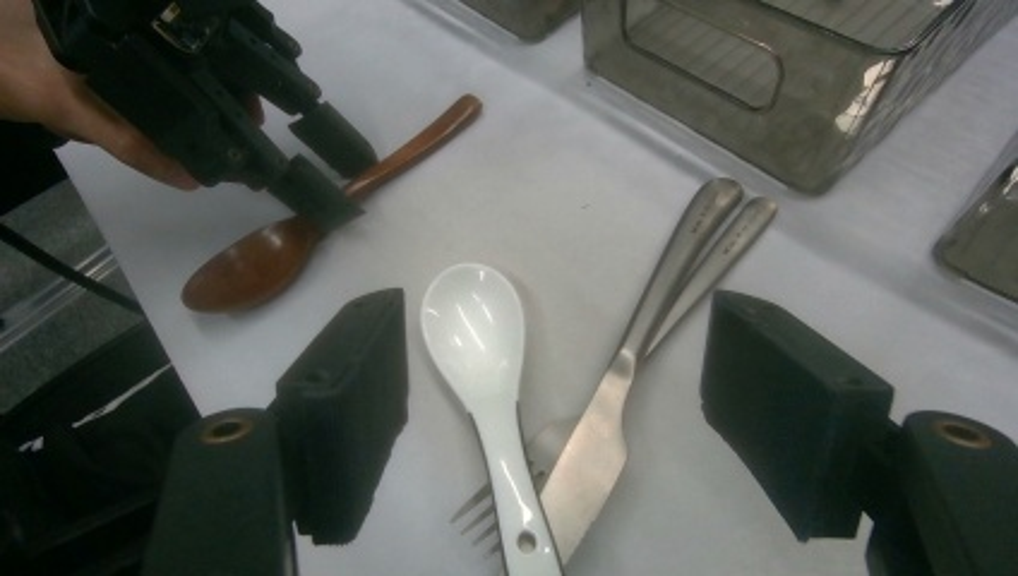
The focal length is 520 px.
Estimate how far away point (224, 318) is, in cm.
25.4
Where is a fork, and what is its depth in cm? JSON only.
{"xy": [747, 226], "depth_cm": 22.9}
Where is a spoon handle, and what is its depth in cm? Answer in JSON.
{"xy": [507, 471], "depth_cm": 17.2}
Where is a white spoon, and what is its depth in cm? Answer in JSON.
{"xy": [471, 310], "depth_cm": 22.1}
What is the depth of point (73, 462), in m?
0.272
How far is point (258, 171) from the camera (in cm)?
21.6
